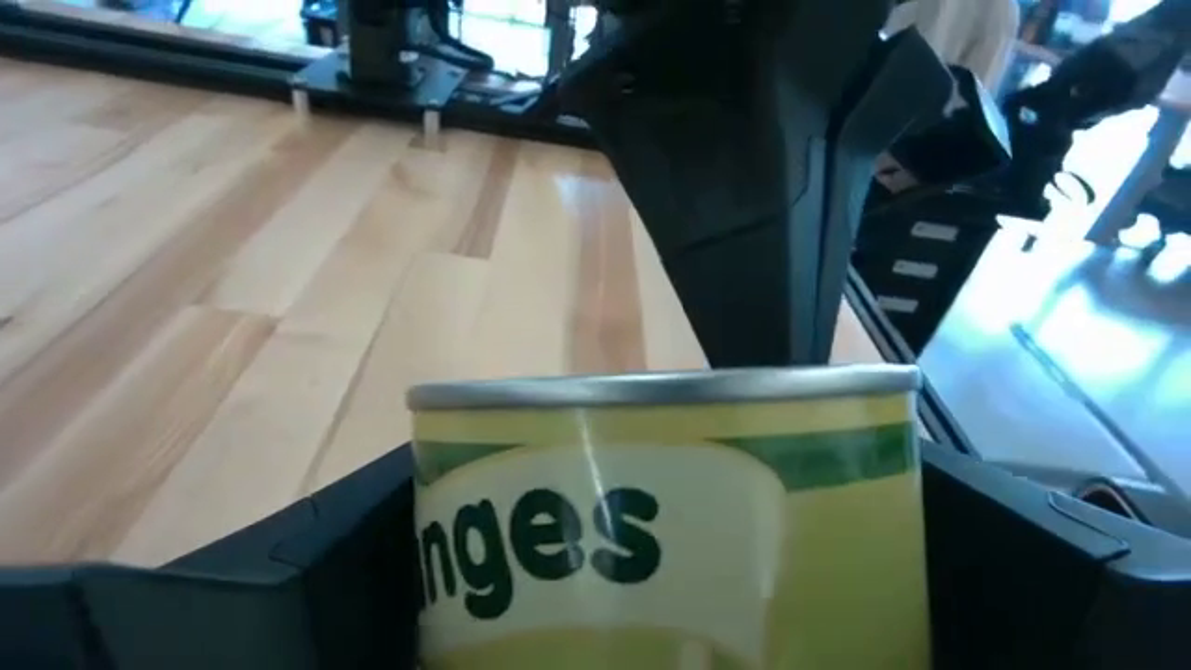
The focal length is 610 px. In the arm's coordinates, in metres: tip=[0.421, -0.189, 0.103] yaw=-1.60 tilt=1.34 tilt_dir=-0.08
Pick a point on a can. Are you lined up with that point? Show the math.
Can: at (669, 512)
Where the gripper would land if it went straight down: below the image
Offset right in the image ~ -0.009 m
Offset up in the image ~ -0.040 m (measured in the arm's xy plane; from this camera angle, the point appears above the landing spot)
Image right, in the arm's axes = (cos(yaw), sin(yaw)) = (cos(-1.60), sin(-1.60)) = (-0.029, -1.000)
Image up, in the arm's axes = (-sin(yaw), cos(yaw)) = (1.000, -0.029)
Move = offset right * image right + offset up * image up = -0.009 * (-0.029, -1.000) + (-0.040) * (1.000, -0.029) = (-0.040, 0.010) m
New position = tip + move = (0.421, -0.189) + (-0.040, 0.010) = (0.381, -0.179) m
Length of the move = sqrt((-0.040)**2 + 0.010**2) = 0.041 m
Lined up (within 0.02 m)? 0.041 >= 0.02, so no
